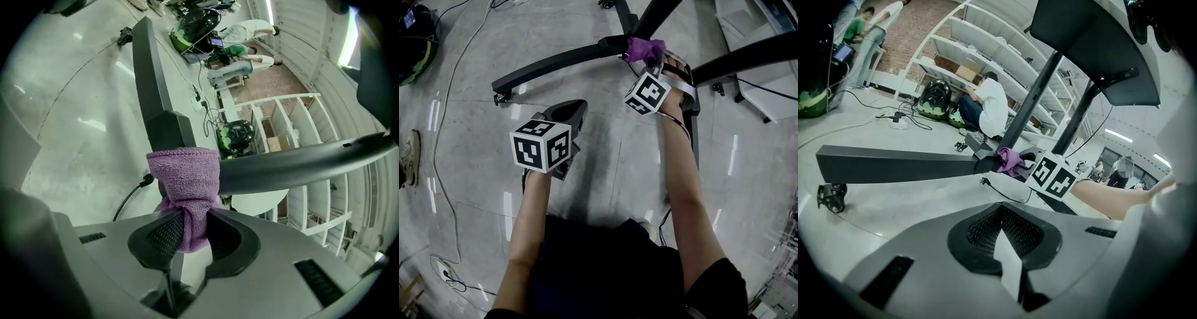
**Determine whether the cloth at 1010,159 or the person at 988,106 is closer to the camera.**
the cloth

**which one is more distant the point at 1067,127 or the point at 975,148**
the point at 975,148

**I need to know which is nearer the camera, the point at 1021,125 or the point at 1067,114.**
the point at 1021,125

